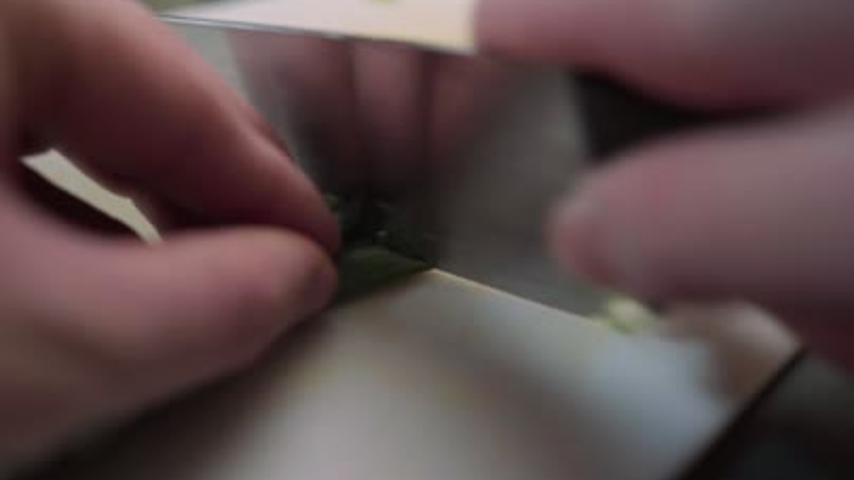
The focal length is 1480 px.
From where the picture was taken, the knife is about 383 mm away.
